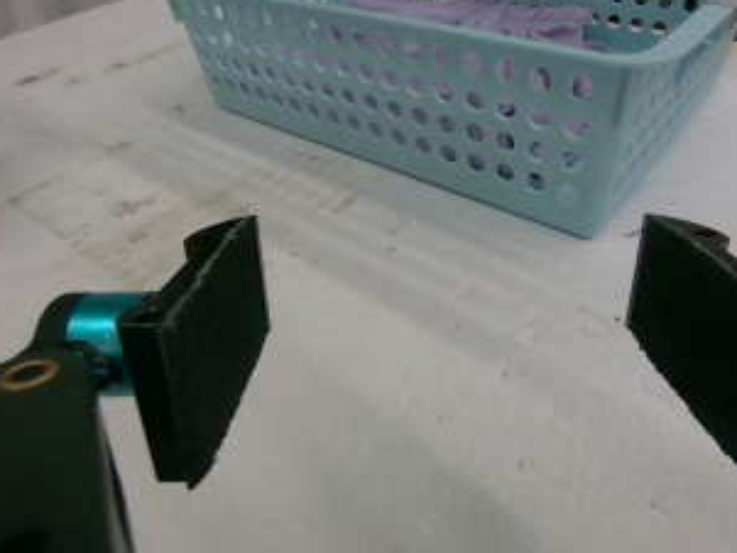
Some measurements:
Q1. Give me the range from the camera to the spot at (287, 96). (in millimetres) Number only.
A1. 301

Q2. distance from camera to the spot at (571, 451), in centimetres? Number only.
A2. 15.9

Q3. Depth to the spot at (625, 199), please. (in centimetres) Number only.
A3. 23.9

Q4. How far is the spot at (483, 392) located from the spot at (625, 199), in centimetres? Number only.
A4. 12.6

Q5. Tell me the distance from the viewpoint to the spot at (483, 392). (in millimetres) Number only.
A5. 178

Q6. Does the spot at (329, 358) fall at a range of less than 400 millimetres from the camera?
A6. Yes

